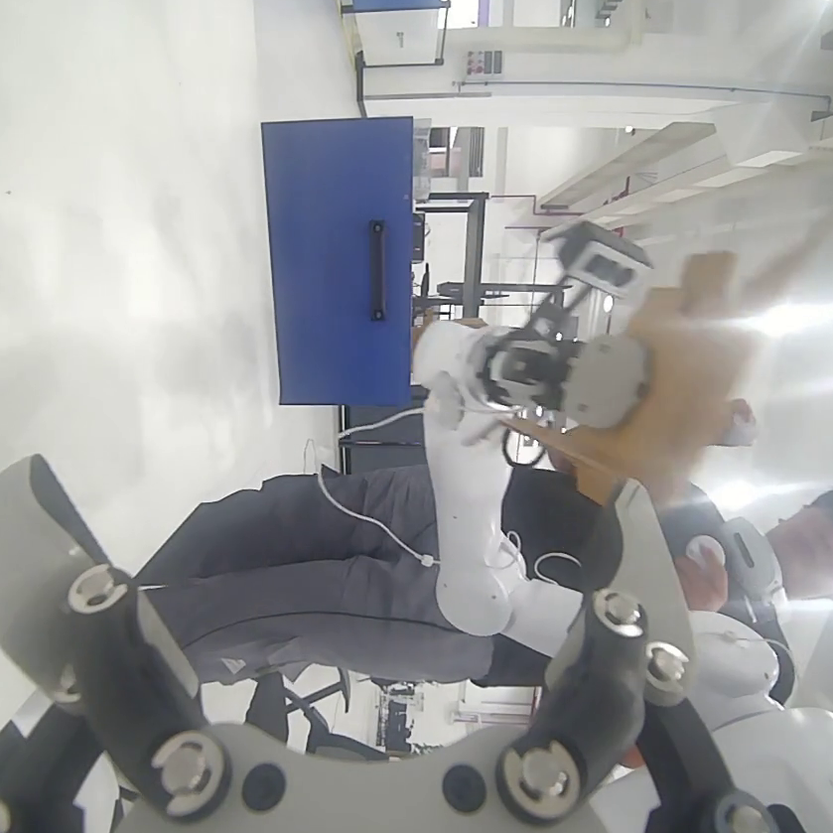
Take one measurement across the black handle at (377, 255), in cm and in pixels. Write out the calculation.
True size ~ 13.8 cm
Edges: (377, 219), (378, 321)
Size in pixels = sqrt((378 - 377)**2 + (321 - 219)**2) = 102 px
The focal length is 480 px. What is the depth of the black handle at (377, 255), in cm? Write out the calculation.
Distance = focal length * true size / size in pixels = 480 * 13.8 / 102 = 64.9 cm
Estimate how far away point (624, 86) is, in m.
4.670
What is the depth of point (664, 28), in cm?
462.2
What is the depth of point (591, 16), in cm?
482.7
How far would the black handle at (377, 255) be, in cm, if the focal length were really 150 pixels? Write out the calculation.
Distance = focal length * true size / size in pixels = 150 * 13.8 / 102 = 20.3 cm
